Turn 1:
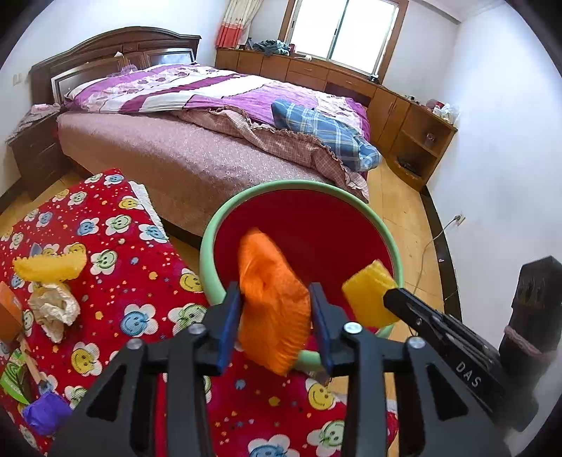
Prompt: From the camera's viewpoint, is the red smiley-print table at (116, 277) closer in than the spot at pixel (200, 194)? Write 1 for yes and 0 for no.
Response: 1

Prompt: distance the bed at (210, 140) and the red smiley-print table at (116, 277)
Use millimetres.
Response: 573

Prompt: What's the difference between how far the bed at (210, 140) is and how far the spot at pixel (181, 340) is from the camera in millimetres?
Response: 562

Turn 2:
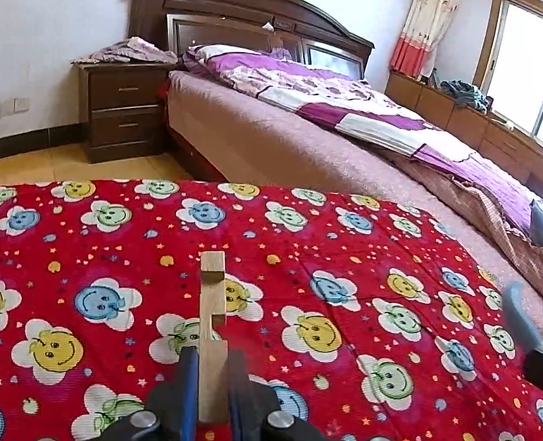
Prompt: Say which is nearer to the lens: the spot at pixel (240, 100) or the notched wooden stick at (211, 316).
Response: notched wooden stick at (211, 316)

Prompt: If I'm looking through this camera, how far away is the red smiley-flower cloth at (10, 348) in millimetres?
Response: 112

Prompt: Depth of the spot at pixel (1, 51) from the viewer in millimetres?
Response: 1060

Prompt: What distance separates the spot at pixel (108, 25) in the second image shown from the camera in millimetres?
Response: 1384

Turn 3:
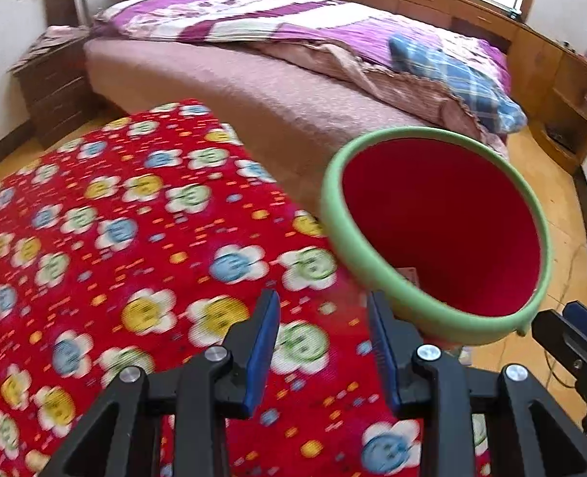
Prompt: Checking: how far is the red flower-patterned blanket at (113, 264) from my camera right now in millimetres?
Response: 206

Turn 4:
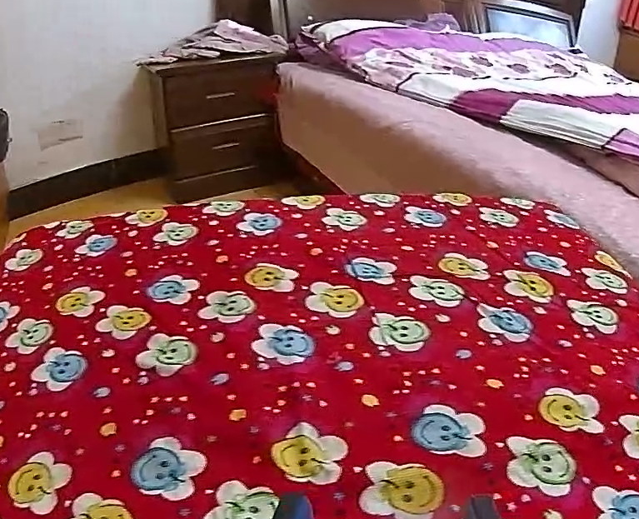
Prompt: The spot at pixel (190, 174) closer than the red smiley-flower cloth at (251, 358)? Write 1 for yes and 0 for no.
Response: 0

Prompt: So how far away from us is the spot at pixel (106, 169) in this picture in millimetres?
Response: 1971

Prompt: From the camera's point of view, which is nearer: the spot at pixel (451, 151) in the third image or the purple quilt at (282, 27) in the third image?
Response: spot at pixel (451, 151) in the third image

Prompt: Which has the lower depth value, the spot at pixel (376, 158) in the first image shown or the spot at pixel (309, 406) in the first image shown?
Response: spot at pixel (309, 406) in the first image shown

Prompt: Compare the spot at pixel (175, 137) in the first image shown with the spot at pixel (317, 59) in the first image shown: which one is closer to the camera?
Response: spot at pixel (175, 137) in the first image shown

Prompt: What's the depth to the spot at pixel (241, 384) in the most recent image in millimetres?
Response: 278

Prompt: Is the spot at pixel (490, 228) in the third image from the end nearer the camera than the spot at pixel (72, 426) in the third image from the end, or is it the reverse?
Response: spot at pixel (72, 426) in the third image from the end

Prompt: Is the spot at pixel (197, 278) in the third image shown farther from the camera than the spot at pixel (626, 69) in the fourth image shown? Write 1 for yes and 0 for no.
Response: 0

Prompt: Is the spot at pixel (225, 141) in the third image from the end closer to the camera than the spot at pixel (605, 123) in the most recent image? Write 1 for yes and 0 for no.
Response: 0

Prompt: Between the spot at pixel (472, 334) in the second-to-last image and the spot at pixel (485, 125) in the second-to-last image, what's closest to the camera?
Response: spot at pixel (472, 334) in the second-to-last image

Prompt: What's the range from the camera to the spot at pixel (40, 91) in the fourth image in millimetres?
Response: 1705

